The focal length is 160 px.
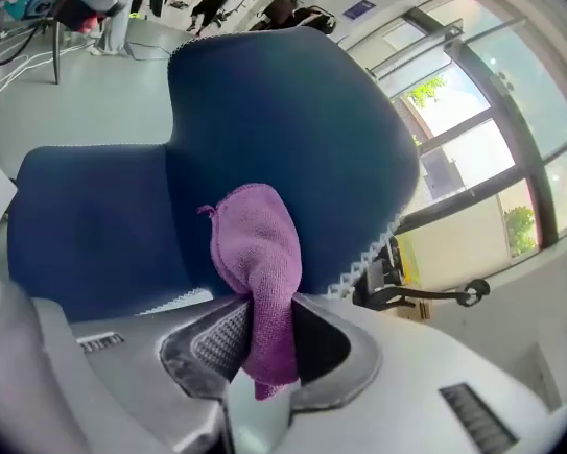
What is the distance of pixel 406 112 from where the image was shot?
1.399m

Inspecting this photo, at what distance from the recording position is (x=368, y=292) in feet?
2.860

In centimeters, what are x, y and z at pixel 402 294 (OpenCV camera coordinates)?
(69.2, 40.2, 77.3)

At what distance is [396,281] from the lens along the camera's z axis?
1.454 m

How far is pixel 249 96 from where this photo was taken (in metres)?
0.141

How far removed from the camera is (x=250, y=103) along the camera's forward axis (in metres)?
0.143

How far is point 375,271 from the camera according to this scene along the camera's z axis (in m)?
1.006

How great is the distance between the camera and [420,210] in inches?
60.42

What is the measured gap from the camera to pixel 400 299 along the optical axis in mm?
836

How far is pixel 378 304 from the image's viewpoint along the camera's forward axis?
856mm

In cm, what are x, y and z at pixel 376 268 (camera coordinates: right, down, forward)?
(65.6, 30.0, 102.5)
